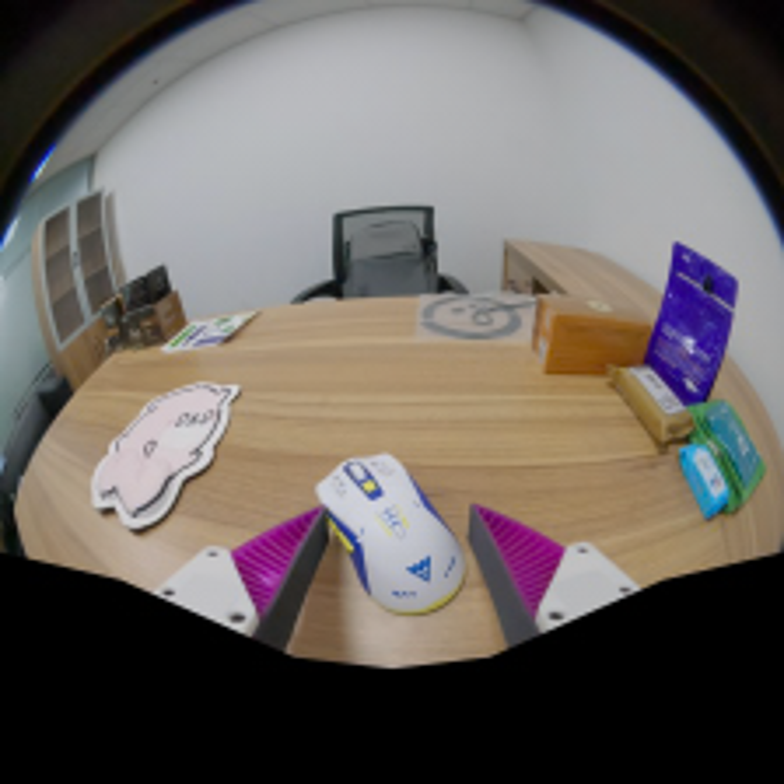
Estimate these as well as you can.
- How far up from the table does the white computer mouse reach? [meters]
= 0.036
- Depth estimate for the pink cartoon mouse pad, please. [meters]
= 0.279
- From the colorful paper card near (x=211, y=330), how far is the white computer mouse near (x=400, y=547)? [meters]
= 0.568
